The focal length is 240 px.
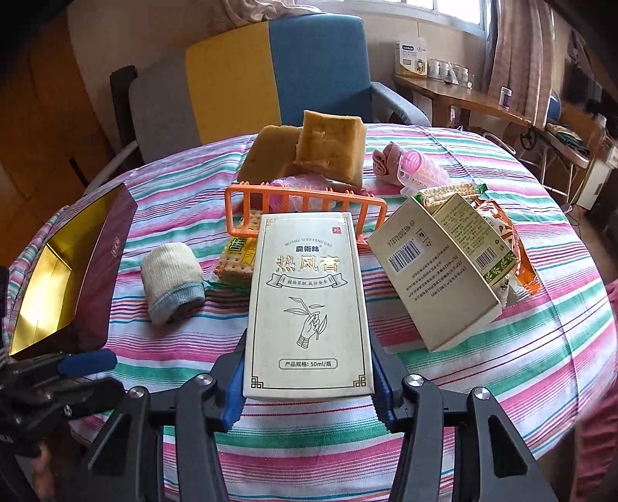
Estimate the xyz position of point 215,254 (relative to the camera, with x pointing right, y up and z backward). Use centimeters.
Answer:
(-9.6, 1.7, -23.2)

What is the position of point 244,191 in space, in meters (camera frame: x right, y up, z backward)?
(-0.051, 0.064, -0.177)

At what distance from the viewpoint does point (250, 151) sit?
0.253 metres

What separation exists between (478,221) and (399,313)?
9.0cm

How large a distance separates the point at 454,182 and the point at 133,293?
1.403 feet

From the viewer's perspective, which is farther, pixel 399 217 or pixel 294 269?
pixel 399 217

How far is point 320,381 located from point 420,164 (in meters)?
0.213

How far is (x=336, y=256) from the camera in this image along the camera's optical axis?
0.112 m

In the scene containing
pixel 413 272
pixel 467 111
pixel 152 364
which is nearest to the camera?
pixel 413 272

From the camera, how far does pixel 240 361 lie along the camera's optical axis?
86 millimetres

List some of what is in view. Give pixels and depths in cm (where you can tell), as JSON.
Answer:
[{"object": "rolled beige sock", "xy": [172, 282], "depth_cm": 17.3}, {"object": "orange rack", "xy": [309, 192], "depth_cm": 18.1}, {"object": "container", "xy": [97, 263]}, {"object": "cream carton", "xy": [309, 305], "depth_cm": 9.8}, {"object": "desk", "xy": [502, 348], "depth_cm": 13.6}, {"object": "cracker packet", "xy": [238, 261], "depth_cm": 19.8}]

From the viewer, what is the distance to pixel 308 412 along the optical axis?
0.133 metres

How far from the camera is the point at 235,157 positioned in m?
0.359

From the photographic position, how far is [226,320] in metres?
0.183

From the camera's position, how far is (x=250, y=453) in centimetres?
11.7

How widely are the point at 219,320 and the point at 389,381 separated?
0.149 m

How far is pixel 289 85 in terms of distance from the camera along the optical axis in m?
0.705

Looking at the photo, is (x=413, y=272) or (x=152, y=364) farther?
(x=152, y=364)
